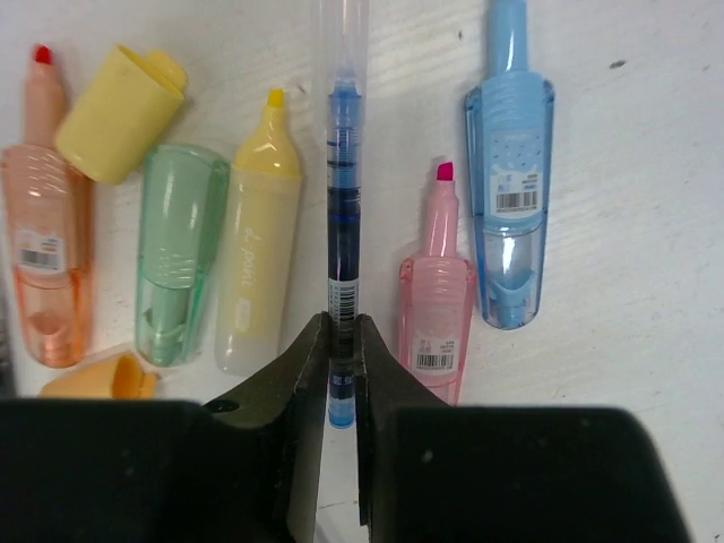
- range to point [438, 161] (mm): 152
- distance from point [217, 267] to point [266, 182] (mm): 39
- estimated depth of point [155, 75] (mm): 135
- point [438, 161]–point [299, 450] distance (mm): 109
